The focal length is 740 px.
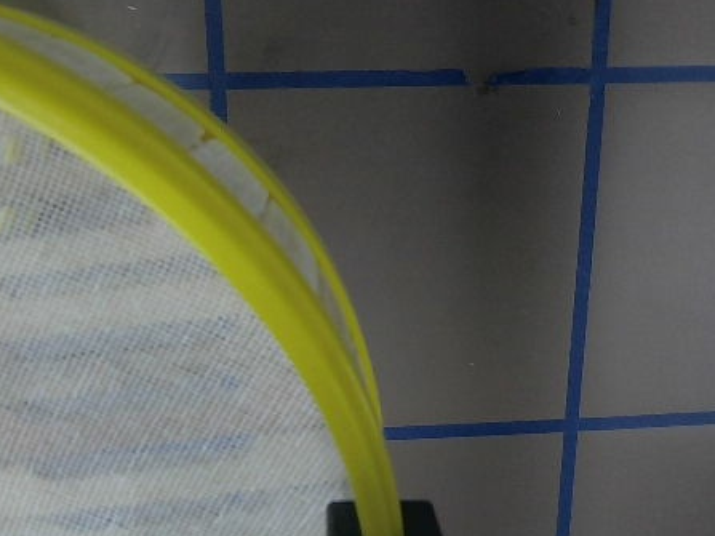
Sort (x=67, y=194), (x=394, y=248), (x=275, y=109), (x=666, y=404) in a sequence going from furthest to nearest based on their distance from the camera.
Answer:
(x=666, y=404) > (x=394, y=248) > (x=275, y=109) > (x=67, y=194)

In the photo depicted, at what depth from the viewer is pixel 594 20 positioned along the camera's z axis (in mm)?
459

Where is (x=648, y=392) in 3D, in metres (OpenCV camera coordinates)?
(0.204, 0.088, 0.527)

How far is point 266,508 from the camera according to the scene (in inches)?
6.40

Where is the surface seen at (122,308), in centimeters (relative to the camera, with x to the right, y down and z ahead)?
(-4.9, 0.8, 15.1)

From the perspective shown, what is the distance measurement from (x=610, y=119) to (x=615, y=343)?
152mm

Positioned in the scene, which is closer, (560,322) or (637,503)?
(560,322)

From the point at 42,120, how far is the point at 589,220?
43.4 centimetres

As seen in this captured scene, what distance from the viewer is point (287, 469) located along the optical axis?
0.521 ft

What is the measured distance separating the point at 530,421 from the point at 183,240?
1.392 ft

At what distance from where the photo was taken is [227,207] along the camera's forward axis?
11.2 centimetres

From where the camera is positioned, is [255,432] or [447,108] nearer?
[255,432]

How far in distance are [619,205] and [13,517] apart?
421 mm

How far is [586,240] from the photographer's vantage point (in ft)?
1.62

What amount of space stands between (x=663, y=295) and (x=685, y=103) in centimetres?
12.7

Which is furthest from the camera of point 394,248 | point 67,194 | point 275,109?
point 394,248

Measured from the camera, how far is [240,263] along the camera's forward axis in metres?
0.11

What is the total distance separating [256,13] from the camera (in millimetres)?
436

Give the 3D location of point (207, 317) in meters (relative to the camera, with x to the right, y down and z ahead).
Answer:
(-0.031, 0.010, 0.150)

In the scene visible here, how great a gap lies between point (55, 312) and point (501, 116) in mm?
365

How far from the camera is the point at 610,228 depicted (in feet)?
1.62

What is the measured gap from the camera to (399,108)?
0.46 metres

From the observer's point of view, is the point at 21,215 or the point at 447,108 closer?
the point at 21,215
